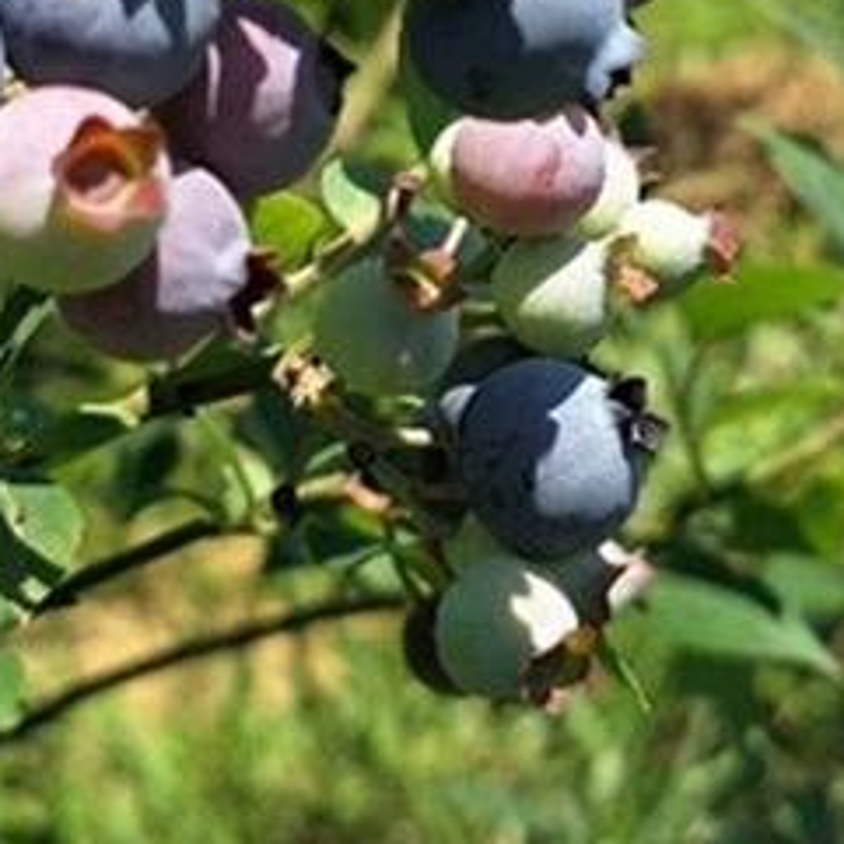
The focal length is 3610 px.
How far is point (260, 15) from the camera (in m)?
0.249
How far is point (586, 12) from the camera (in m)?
0.240
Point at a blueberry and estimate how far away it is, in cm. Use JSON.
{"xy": [527, 29], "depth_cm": 24.0}
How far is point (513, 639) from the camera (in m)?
0.264
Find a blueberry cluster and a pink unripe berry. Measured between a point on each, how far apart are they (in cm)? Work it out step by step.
Blueberry cluster: pixel (250, 89), depth: about 24.6 cm
Pink unripe berry: pixel (64, 187), depth: about 23.1 cm
Gap in the image plane: about 1.4 cm
Depth gap = 24.6 - 23.1 = 1.5 cm
Distance = sqrt(gap in the image plane^2 + depth gap^2) = sqrt(1.4^2 + 1.5^2) = 2.1 cm
